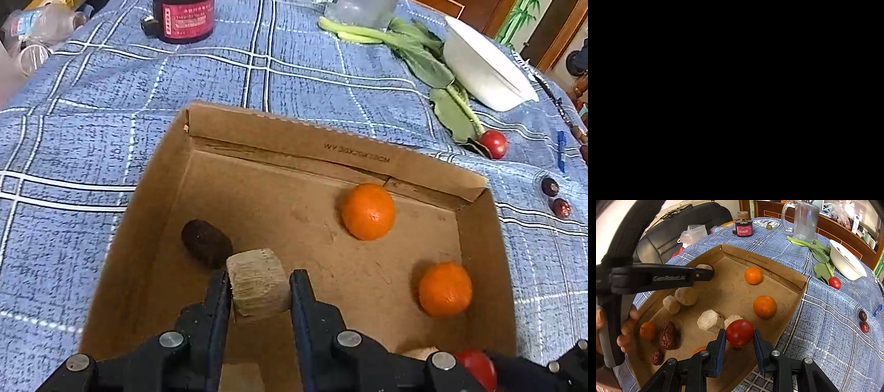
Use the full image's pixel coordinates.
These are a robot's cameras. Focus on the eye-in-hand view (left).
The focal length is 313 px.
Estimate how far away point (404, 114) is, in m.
0.225
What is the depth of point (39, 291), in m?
0.132
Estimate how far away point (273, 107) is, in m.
0.225
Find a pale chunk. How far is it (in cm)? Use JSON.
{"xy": [258, 283], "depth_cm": 10.9}
